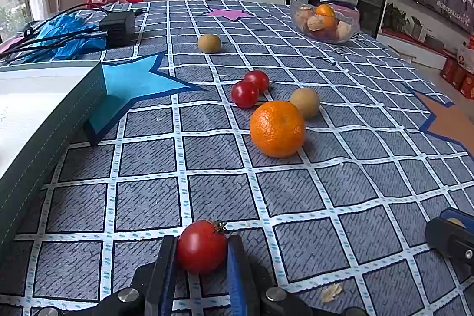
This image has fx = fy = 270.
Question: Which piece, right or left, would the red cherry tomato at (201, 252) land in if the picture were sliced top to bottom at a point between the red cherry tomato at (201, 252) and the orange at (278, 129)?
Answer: left

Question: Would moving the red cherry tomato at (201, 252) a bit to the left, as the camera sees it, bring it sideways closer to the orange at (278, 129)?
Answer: no

